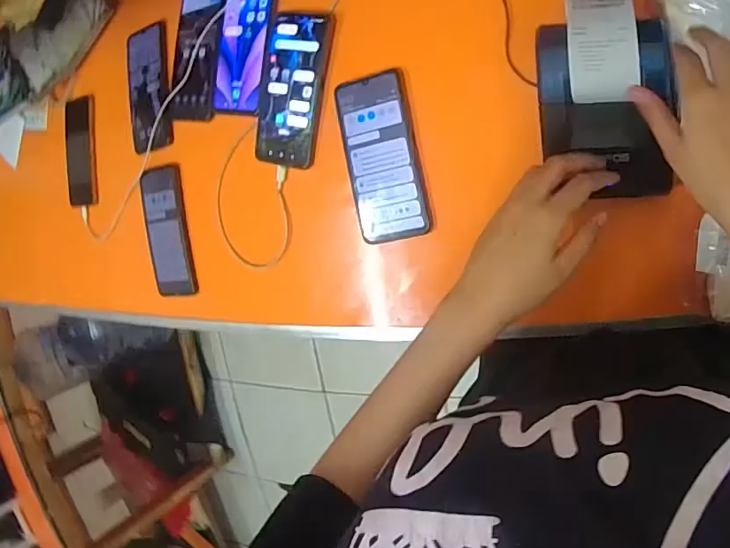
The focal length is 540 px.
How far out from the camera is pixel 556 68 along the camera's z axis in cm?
39.0

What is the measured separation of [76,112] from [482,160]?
679 mm

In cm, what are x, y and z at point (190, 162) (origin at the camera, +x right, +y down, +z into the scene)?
(-23.9, -13.5, 69.3)

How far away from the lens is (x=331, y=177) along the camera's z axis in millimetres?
597

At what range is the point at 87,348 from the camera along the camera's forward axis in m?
1.471

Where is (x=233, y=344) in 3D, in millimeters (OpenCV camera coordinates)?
(-440, 236, 1750)

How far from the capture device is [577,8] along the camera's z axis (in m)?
0.387

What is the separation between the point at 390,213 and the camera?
567 millimetres

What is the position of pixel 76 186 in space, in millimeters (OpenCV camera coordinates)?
(-498, -115, 817)

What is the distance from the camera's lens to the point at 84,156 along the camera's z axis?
79.4cm

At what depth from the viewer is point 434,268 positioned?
1.881ft

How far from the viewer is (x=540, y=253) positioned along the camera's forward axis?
0.357m

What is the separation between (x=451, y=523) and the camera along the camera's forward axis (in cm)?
22.3
